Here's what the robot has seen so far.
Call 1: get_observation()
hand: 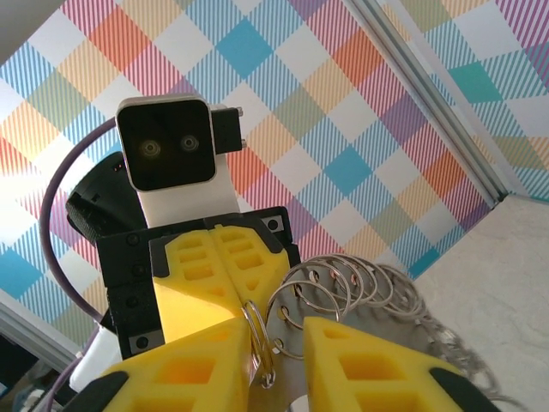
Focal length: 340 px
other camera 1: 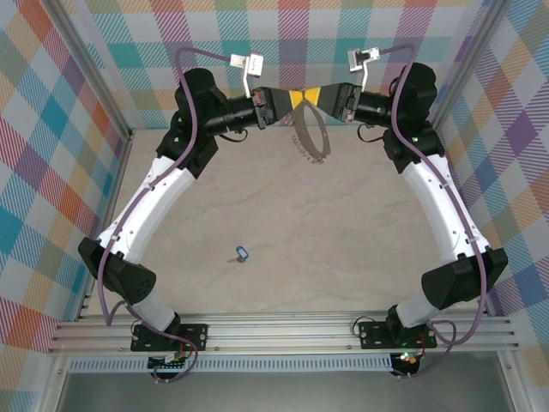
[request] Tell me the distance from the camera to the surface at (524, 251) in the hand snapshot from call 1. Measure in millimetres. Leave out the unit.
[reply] 648
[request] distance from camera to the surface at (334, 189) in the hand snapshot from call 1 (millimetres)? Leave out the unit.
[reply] 787
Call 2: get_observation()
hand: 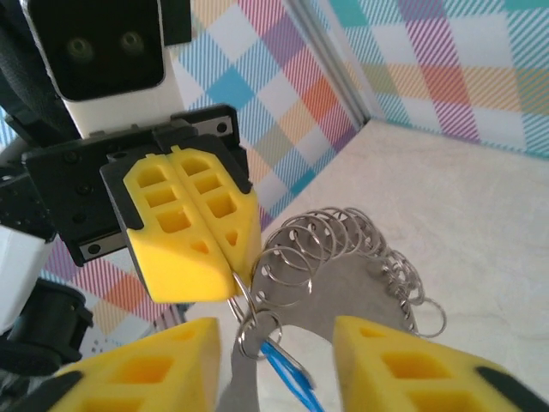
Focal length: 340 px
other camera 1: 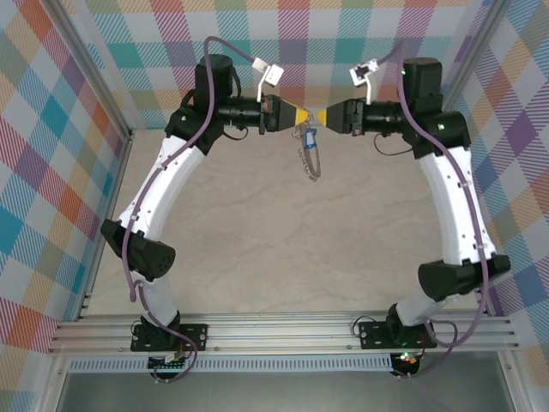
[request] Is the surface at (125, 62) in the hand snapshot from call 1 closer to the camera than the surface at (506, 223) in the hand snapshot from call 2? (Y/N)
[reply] N
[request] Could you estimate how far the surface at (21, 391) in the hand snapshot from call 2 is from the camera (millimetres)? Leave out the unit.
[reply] 431
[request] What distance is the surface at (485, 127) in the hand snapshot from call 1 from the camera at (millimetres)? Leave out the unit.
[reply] 703
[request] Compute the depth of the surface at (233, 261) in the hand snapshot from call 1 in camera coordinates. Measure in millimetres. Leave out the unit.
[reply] 124
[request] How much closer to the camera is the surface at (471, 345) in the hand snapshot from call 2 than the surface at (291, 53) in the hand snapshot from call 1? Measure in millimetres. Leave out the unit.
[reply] 254
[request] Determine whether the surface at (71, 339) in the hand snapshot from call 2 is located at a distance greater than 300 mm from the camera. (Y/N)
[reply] Y
